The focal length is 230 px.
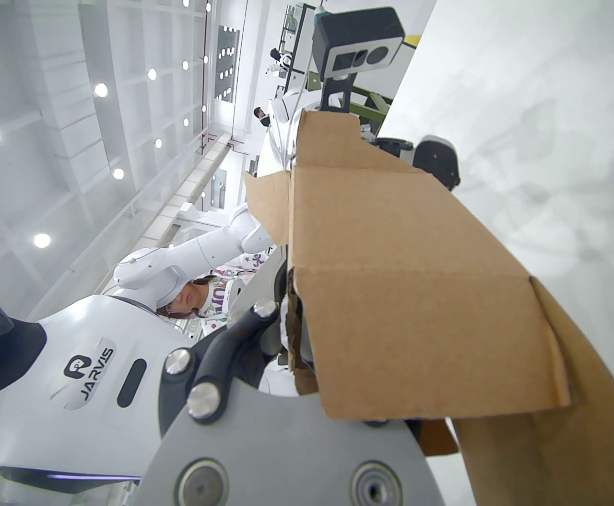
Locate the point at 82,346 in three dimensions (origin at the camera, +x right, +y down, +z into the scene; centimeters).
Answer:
(-32.6, 16.2, 31.4)

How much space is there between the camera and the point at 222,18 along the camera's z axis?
17.307ft

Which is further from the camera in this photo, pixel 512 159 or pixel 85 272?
pixel 85 272

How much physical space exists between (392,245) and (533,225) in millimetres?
217

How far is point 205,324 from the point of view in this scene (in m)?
0.972

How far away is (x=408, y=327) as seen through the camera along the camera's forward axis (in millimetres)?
61

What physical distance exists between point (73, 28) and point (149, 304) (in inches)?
202.58

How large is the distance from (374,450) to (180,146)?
7196 millimetres

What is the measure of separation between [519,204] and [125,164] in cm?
588.4

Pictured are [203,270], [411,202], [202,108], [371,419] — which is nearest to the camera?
[371,419]

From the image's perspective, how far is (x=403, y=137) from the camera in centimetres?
44.2

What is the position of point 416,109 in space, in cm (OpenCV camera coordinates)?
(21.2, -23.8, 40.9)

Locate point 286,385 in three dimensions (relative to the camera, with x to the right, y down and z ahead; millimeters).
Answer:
(-33, 320, 481)

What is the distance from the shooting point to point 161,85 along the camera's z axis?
479.1cm

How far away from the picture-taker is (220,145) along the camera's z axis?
20.822 ft

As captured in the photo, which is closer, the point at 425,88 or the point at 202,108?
the point at 425,88

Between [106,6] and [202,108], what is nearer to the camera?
[106,6]

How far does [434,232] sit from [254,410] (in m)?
0.083

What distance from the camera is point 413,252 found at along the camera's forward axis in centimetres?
7.7

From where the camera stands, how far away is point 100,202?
4.209 meters

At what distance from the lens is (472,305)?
0.065 metres

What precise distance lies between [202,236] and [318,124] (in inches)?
18.50

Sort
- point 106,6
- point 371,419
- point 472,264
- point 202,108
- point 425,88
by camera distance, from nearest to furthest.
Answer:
point 371,419
point 472,264
point 425,88
point 106,6
point 202,108
